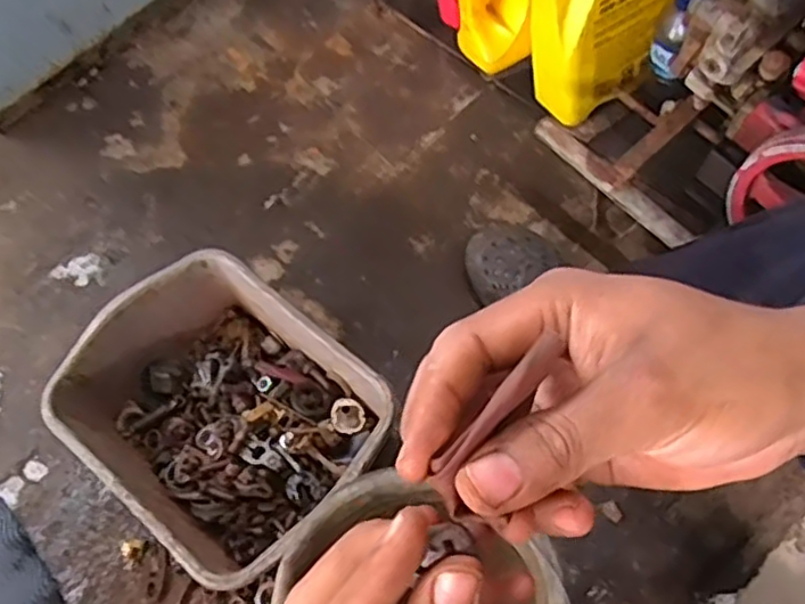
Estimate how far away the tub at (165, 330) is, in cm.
82.0
